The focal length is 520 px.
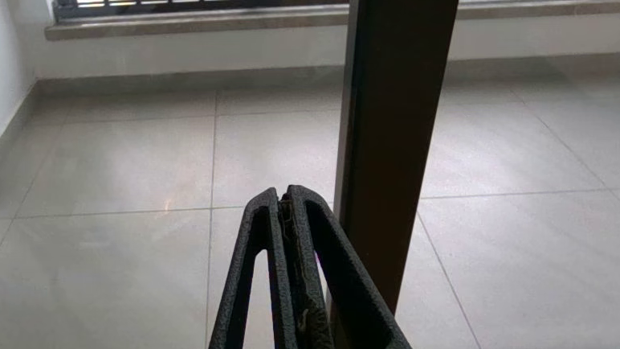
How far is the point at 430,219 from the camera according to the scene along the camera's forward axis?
1.552 m

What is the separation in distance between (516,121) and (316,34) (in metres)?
0.822

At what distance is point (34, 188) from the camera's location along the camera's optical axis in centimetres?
160.3

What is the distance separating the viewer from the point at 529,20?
2172 mm

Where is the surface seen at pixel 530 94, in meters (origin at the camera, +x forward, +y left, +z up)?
(2.140, -0.836, 0.301)

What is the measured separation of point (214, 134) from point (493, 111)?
3.394 feet

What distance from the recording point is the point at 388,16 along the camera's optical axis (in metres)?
0.509

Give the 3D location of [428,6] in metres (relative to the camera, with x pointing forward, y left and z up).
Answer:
(0.503, -0.105, 0.153)

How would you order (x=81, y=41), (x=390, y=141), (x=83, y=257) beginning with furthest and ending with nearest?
(x=81, y=41)
(x=83, y=257)
(x=390, y=141)

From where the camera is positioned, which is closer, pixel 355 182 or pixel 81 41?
pixel 355 182

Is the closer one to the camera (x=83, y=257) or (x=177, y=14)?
(x=83, y=257)

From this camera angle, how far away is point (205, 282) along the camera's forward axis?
126.5 centimetres

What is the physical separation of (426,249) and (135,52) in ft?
4.729

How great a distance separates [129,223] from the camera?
4.847ft

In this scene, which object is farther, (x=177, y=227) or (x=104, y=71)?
(x=104, y=71)

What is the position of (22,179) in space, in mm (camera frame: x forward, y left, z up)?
(1636, 976, -13)

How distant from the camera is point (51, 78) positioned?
7.065 feet

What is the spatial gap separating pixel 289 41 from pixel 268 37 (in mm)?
86

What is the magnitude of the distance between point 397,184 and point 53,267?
3.650 feet

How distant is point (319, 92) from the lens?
2.132 meters

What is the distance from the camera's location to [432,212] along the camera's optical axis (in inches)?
62.00

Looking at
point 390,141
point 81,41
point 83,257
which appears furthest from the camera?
point 81,41

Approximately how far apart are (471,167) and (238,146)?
0.778 metres
